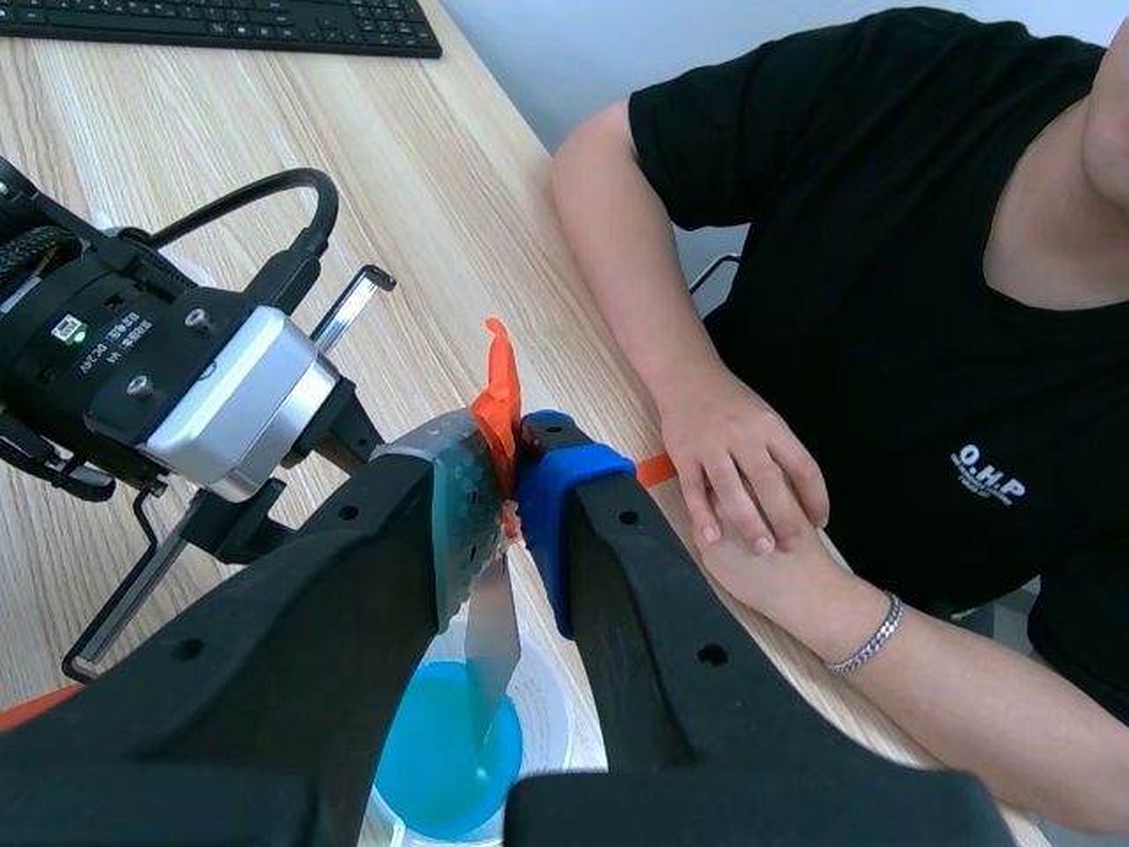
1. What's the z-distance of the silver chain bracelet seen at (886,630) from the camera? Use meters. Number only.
0.430
